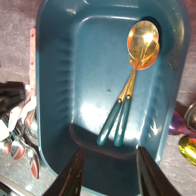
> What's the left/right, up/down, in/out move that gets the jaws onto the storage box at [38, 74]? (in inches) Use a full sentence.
The three-part move needed to put the fingertips on the storage box at [38, 74] is 3.9 in to the left, 1.1 in up and 3.6 in forward.
